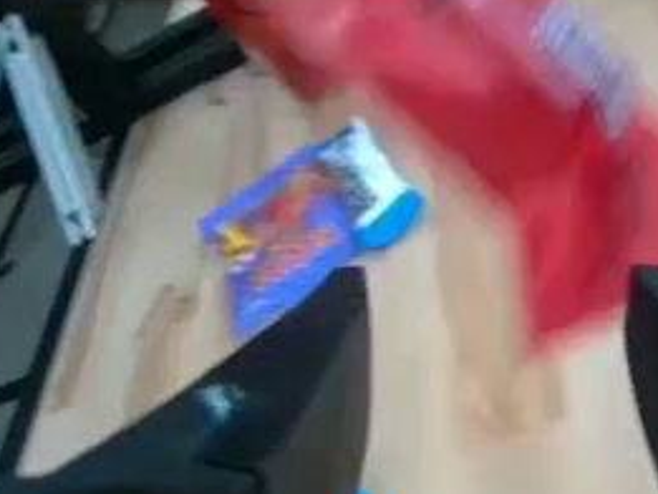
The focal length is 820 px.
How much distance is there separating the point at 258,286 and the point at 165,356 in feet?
0.189

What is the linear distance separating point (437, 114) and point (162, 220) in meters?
0.380

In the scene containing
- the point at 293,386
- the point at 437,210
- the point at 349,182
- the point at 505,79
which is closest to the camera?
the point at 293,386

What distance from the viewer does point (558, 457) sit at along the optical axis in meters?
0.254

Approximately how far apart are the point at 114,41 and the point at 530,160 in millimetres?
530

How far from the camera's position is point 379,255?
36.2cm

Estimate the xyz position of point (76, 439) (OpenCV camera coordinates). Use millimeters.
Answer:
(-114, 88, 408)

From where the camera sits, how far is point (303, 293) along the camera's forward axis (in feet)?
1.219

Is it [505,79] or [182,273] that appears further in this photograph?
[182,273]

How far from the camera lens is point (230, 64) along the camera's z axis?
1.849 ft

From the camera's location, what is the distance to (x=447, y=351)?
0.307 m

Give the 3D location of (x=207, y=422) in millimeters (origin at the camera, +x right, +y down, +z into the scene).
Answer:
(-9, 14, 69)

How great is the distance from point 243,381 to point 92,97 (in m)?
0.544

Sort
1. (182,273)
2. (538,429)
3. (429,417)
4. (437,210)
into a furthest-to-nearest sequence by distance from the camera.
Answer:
(182,273) > (437,210) > (429,417) > (538,429)

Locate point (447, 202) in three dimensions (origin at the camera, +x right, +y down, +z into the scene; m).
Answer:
(0.052, -0.019, 0.357)

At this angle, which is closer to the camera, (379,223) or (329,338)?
(329,338)

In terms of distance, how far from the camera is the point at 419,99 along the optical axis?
5.04 inches

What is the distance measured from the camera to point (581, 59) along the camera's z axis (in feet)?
0.410

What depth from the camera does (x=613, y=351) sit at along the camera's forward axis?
0.263 metres

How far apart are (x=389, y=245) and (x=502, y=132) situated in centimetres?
23.4

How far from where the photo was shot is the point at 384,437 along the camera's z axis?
0.984 feet

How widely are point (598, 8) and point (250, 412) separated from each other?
0.357 meters

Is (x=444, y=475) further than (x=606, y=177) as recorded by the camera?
Yes
